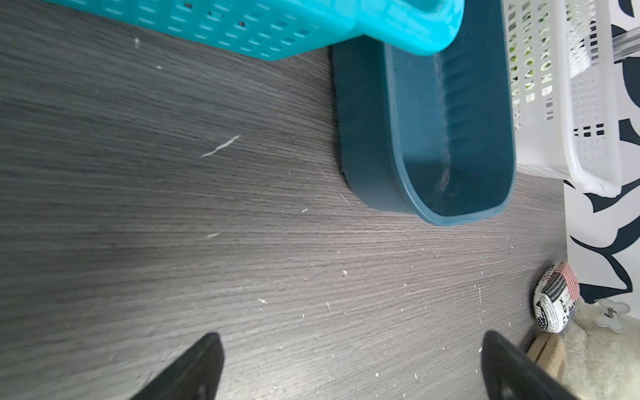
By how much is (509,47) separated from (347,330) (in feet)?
0.928

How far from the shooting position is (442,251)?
262mm

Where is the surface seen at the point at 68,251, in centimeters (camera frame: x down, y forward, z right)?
(2.0, 11.9, -10.1)

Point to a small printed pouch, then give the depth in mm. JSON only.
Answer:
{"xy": [555, 298], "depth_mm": 361}

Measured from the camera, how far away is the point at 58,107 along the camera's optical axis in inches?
4.72

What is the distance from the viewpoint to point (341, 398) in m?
0.186

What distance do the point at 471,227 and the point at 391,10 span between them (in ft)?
0.922

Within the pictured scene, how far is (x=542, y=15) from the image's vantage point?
0.689 feet

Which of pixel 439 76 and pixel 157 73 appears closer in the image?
pixel 157 73

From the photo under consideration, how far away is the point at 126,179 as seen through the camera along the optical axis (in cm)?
13.0

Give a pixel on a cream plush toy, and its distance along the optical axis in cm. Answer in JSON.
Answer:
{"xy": [617, 360], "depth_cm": 34.3}

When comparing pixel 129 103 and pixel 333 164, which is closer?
pixel 129 103

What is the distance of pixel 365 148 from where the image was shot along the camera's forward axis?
0.160 m

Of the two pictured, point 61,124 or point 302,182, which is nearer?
point 61,124

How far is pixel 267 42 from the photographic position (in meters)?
0.135

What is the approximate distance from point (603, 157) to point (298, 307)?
0.458 m

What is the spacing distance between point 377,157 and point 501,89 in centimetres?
16.6

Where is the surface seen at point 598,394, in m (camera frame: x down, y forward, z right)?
(0.270, 0.351, 0.411)

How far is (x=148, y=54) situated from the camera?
0.137m
